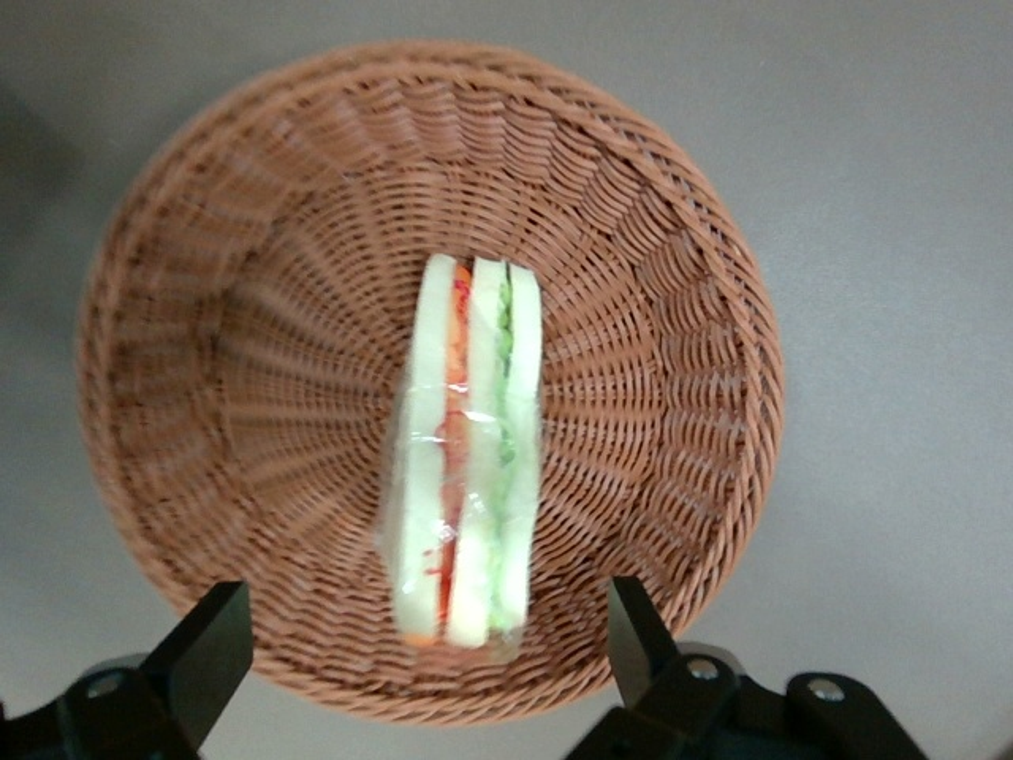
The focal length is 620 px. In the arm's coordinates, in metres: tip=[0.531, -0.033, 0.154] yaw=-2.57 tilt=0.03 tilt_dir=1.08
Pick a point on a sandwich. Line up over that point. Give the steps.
Sandwich: at (461, 459)
Going straight down, the gripper lands at: (477, 522)
Offset right in the picture ≈ -0.006 m
Offset up in the picture ≈ 0.018 m
Picture right, in the arm's axes = (cos(yaw), sin(yaw)) = (cos(-2.57), sin(-2.57)) = (-0.841, -0.541)
Picture up, in the arm's axes = (-sin(yaw), cos(yaw)) = (0.541, -0.841)
Move = offset right · picture right + offset up · picture up = -0.006 · (-0.841, -0.541) + 0.018 · (0.541, -0.841) = (0.015, -0.012) m
Goal = tip + move = (0.531, -0.033) + (0.015, -0.012) = (0.546, -0.045) m
Distance to move = √(0.015² + (-0.012)²) = 0.019 m
Lined up before the move (within 0.02 m)? 0.019 < 0.02, so yes
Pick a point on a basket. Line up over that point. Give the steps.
Basket: at (239, 363)
Going straight down, the gripper lands at: (477, 522)
Offset right in the picture ≈ -0.121 m
Offset up in the picture ≈ 0.042 m
Picture right, in the arm's axes = (cos(yaw), sin(yaw)) = (cos(-2.57), sin(-2.57)) = (-0.841, -0.541)
Picture up, in the arm's axes = (-sin(yaw), cos(yaw)) = (0.541, -0.841)
Move = offset right · picture right + offset up · picture up = -0.121 · (-0.841, -0.541) + 0.042 · (0.541, -0.841) = (0.124, 0.030) m
Goal = tip + move = (0.531, -0.033) + (0.124, 0.030) = (0.655, -0.003) m
Distance to move = √(0.124² + 0.030²) = 0.128 m
Lined up before the move (within 0.02 m)? 0.128 ≥ 0.02, so no
